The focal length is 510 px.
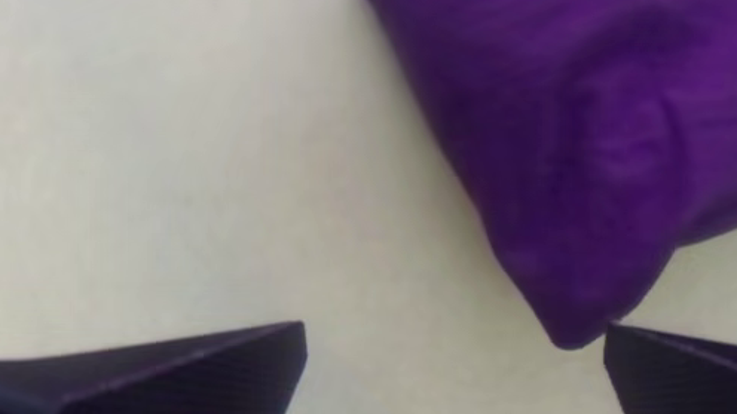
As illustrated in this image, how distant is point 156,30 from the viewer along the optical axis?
212 mm

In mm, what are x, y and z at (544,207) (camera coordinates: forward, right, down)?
(157, 56, 0)

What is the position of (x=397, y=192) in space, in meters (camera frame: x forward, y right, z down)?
(0.224, 0.013, -0.006)

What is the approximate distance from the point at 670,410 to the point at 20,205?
0.891ft

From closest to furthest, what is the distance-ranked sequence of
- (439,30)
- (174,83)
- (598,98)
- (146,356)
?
1. (146,356)
2. (598,98)
3. (439,30)
4. (174,83)

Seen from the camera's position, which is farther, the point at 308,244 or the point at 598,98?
the point at 308,244

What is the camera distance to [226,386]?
0.263ft

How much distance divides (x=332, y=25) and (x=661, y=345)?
0.613 feet

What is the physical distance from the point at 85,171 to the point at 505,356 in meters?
0.219

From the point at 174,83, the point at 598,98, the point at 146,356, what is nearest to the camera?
the point at 146,356

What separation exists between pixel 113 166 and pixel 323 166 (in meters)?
0.099

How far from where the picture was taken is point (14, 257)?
217 mm

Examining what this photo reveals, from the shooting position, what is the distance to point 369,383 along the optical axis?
231 mm

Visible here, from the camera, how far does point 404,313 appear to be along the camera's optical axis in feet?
0.750

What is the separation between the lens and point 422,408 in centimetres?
23.3

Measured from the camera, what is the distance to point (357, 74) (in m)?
0.219

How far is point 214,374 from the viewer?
76mm

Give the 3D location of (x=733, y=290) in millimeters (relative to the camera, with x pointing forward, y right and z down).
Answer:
(239, 208, 49)

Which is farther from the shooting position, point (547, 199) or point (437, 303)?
point (437, 303)

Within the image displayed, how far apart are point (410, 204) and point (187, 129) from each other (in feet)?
0.345

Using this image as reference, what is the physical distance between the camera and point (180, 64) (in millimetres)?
214

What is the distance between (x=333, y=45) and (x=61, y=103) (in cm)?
13.5
